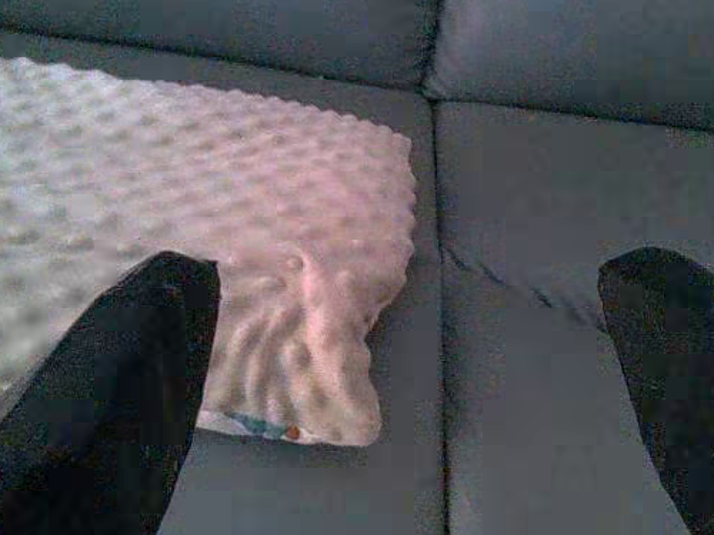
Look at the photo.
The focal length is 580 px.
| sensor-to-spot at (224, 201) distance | 29.3 cm. |
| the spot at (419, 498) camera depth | 26.2 cm. |
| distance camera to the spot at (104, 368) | 6.4 cm. |
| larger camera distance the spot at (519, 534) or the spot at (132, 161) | The spot at (132, 161). |
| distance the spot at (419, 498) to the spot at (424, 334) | 9.6 cm. |
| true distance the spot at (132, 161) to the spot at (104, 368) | 27.3 cm. |
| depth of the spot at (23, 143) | 31.3 cm. |
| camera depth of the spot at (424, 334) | 33.1 cm. |
